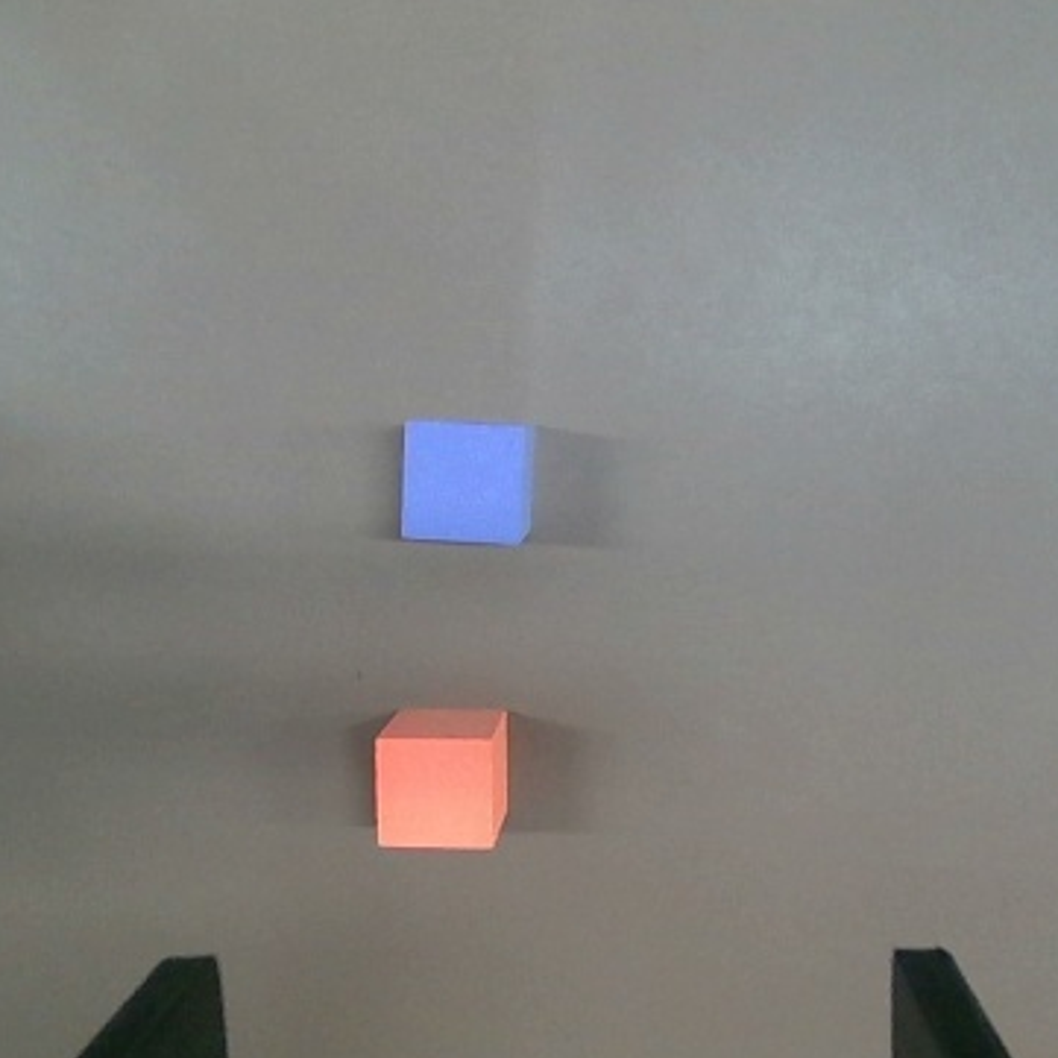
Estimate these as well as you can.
Q1. distance camera the orange block at (x=441, y=760)
A1. Roughly 23.4 inches.

Q2. What distance separates the sky-blue block at (x=467, y=467) from the camera?
A2. Roughly 22.5 inches.

Q3. Looking at the picture, what's the actual width of the orange block at (x=441, y=760)?
A3. Roughly 2.7 inches.

Q4. Please work out how wide the sky-blue block at (x=467, y=467) is.
A4. Roughly 2.5 inches.

